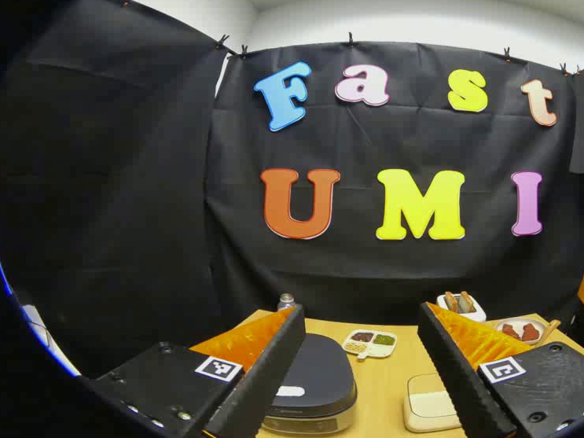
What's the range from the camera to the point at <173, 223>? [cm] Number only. 93.4
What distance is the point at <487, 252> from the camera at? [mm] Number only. 727
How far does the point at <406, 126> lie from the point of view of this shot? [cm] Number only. 83.7
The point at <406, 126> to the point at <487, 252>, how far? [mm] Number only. 655
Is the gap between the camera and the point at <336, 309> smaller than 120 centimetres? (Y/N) Y
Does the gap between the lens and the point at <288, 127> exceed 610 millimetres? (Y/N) Y
